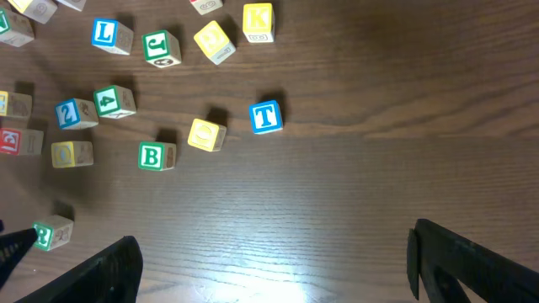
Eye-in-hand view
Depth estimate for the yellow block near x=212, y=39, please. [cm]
It's roughly 29.2 centimeters from the lens.

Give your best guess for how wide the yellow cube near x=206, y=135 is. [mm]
Somewhere near 38 millimeters.

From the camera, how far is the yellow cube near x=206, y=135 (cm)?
About 29.7 centimeters.

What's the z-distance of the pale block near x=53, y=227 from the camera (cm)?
The pale block near x=53, y=227 sits about 33.0 centimeters away.

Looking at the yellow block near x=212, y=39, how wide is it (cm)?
3.0 centimeters wide.

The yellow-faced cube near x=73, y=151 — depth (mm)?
Roughly 320 millimeters.

